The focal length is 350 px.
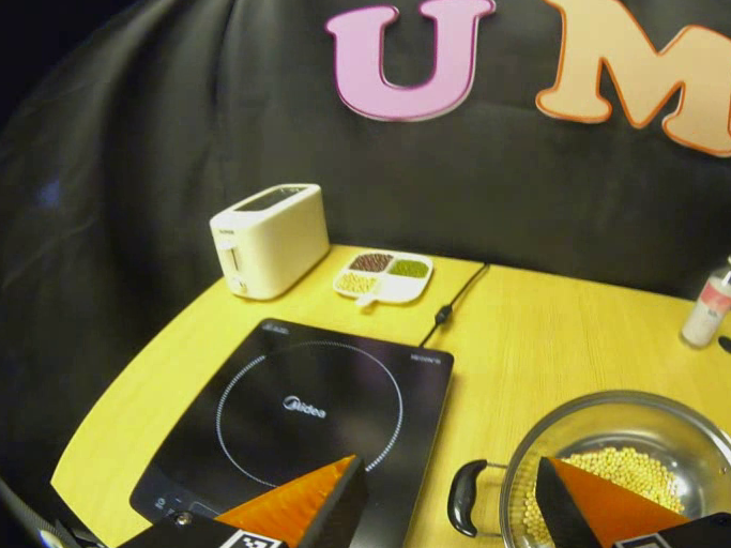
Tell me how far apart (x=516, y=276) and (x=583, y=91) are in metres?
0.380

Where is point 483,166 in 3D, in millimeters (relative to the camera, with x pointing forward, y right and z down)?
(507, 178, -204)

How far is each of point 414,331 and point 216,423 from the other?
11.14 inches

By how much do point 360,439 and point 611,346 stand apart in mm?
365

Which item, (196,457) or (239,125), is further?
(239,125)

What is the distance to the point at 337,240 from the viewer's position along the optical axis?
27.83 inches

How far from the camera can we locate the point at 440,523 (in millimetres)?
211

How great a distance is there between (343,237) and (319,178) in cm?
14.5

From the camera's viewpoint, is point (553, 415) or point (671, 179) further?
point (671, 179)

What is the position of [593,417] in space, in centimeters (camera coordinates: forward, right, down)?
(23.6, 20.6, 14.9)

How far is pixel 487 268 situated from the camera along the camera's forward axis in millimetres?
582

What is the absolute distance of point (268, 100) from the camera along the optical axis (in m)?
0.597

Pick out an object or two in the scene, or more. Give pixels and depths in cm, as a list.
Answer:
- induction cooktop [302, 422]: 28.3 cm
- pot [624, 463]: 20.6 cm
- desk [538, 356]: 37.6 cm

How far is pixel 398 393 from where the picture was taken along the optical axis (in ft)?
1.003

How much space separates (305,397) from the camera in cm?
31.0

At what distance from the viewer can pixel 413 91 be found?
48.6 centimetres

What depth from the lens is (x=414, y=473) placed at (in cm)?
22.8

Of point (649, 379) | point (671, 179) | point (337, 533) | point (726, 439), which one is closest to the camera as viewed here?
point (337, 533)
